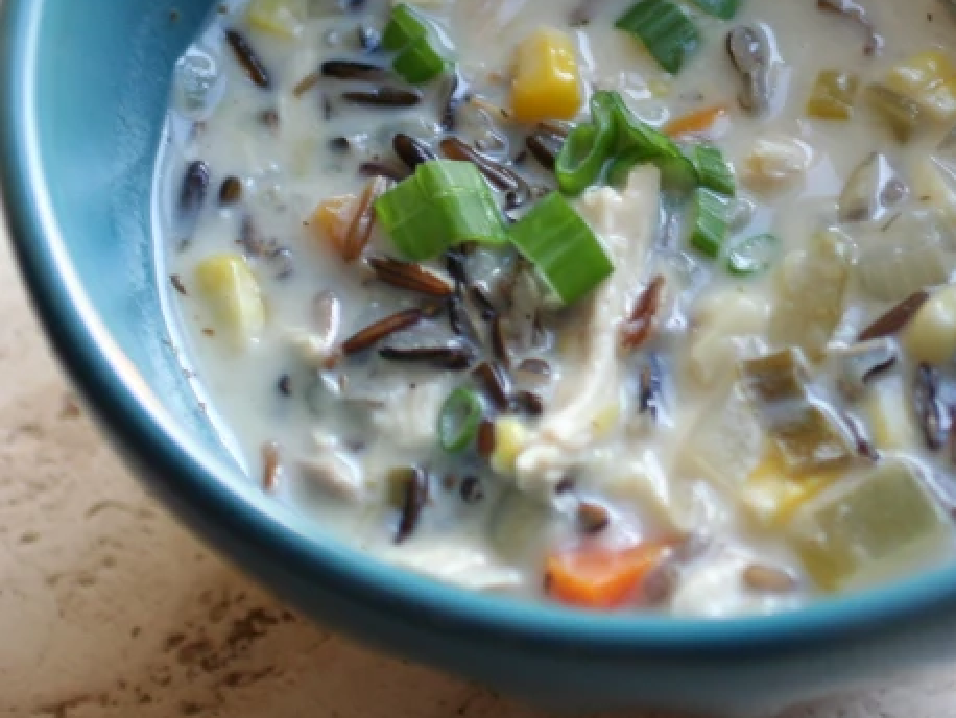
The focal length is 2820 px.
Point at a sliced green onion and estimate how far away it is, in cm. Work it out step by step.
Pixel: (441, 209)
Opposite edges: (376, 218), (495, 203)
Size in pixels = √((495 − 376)² + (218 − 203)²) = 120 px
Physical size ≈ 1.3 cm
Distance from the camera = focal length × physical size ÷ size in pixels = 2820 × 1.3 ÷ 120 = 30.6 cm
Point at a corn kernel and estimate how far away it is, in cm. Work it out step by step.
Pixel: (545, 78)
Opposite edges: (543, 117), (550, 28)
Size in pixels = √((550 − 543)² + (117 − 28)²) = 89 px
Physical size ≈ 1.0 cm
Distance from the camera = focal length × physical size ÷ size in pixels = 2820 × 1.0 ÷ 89 = 31.7 cm
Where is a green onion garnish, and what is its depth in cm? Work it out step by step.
Pixel: (618, 149)
Opposite edges: (562, 145), (725, 163)
Size in pixels = √((725 − 562)² + (163 − 145)²) = 164 px
Physical size ≈ 1.8 cm
Distance from the camera = focal length × physical size ÷ size in pixels = 2820 × 1.8 ÷ 164 = 31.0 cm
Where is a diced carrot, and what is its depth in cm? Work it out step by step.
Pixel: (602, 572)
Opposite edges: (545, 585), (671, 547)
Size in pixels = √((671 − 545)² + (585 − 547)²) = 132 px
Physical size ≈ 1.3 cm
Distance from the camera = focal length × physical size ÷ size in pixels = 2820 × 1.3 ÷ 132 = 27.8 cm
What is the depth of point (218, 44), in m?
0.325
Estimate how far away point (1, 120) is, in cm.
27.6
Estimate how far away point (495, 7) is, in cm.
32.6
